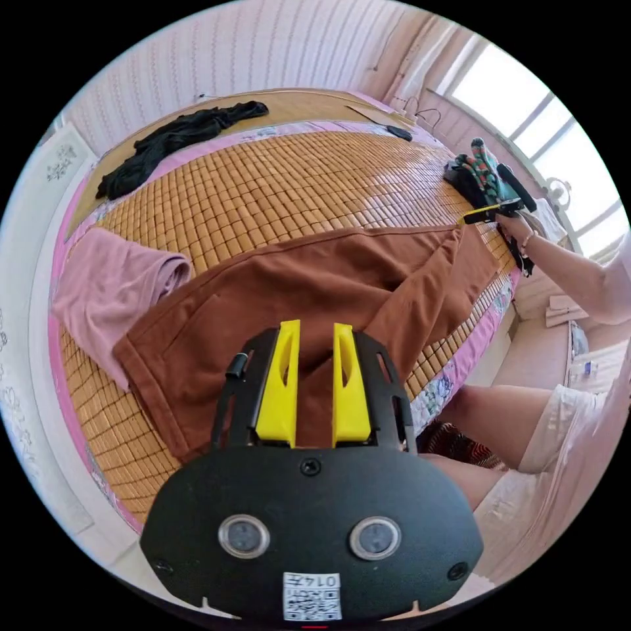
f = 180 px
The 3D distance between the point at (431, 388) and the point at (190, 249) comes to 0.64 metres.
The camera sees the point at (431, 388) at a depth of 0.38 metres.
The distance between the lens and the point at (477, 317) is 0.46 metres.
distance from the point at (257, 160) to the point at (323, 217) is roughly 0.33 metres
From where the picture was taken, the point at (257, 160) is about 0.44 metres away.
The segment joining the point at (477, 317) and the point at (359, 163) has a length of 0.66 metres.
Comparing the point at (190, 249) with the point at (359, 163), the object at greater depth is the point at (359, 163).
